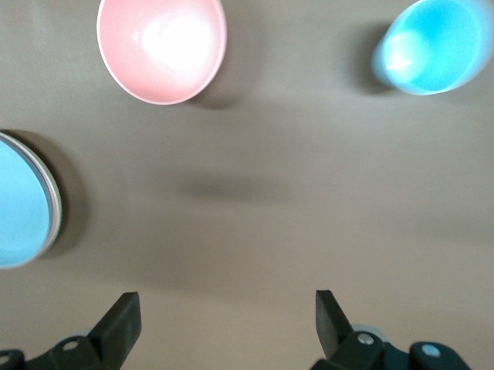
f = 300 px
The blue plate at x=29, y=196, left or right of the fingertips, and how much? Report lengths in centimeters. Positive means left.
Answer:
29.4
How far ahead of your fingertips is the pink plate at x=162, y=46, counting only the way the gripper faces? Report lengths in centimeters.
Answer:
20.5
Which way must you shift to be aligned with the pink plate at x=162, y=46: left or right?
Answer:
left
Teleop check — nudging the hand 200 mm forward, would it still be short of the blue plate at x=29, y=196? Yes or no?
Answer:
yes
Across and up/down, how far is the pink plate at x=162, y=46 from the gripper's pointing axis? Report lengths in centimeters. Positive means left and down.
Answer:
[8.7, -19.9]
